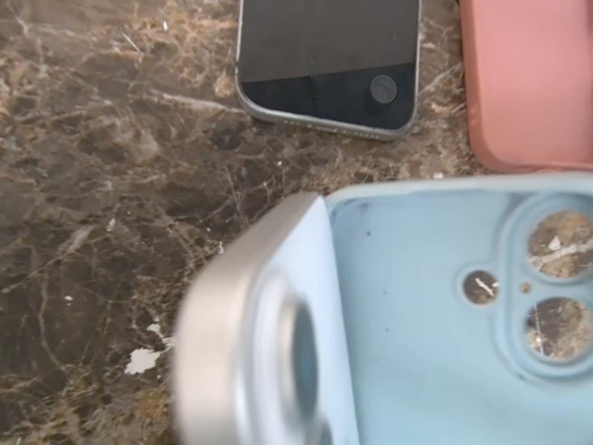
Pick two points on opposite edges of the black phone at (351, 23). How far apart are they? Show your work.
Actual span ≈ 7.1 cm
Edges: (239, 20), (418, 26)
Span in the image = sqrt((418 - 239)^2 + (26 - 20)^2) = 179 px
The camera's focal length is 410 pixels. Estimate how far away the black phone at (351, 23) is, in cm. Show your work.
Depth = focal length * actual span / span in the image = 410 * 7.1 / 179 = 16.3 cm
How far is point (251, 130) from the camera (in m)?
0.15
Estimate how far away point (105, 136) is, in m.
0.14
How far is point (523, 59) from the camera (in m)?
0.18
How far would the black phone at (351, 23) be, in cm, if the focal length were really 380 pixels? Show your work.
Depth = focal length * actual span / span in the image = 380 * 7.1 / 179 = 15.1 cm
